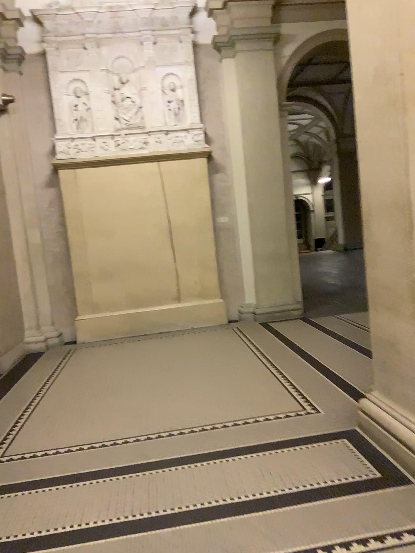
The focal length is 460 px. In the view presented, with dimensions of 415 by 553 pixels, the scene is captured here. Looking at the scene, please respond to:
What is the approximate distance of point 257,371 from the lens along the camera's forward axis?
176 inches

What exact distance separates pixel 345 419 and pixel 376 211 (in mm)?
1519

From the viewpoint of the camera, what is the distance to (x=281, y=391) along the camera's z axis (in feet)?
12.8

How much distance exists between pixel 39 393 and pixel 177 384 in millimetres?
1349

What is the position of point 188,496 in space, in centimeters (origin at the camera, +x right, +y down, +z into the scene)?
(-10, 122, 249)

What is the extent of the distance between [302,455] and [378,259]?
1270 mm

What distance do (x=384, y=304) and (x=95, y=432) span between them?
2.27 m

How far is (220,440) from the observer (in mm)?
3125

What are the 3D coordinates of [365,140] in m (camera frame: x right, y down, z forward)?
(0.92, -0.75, 2.66)

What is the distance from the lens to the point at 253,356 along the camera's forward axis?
4.96 metres

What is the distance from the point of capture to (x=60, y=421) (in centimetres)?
372

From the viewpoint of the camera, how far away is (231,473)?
2.68 metres

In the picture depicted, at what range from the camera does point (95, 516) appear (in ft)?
7.87

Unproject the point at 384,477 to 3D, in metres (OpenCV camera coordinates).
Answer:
(0.96, 1.12, 2.48)

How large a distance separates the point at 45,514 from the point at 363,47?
10.2 ft

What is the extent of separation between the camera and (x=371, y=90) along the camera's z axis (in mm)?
2559

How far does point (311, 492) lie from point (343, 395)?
1.39 meters

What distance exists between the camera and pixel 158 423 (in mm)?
3506
